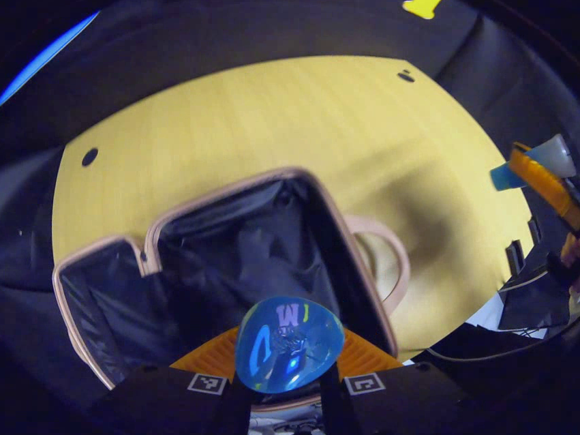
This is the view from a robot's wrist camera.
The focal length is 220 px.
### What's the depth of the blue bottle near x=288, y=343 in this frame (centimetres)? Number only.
7.9

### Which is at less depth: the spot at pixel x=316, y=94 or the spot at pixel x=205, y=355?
spot at pixel x=205, y=355

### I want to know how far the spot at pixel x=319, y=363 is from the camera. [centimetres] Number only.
7.5

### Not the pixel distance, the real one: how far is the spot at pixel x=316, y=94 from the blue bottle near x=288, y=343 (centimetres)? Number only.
47.0

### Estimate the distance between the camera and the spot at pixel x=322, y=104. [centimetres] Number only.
38.0

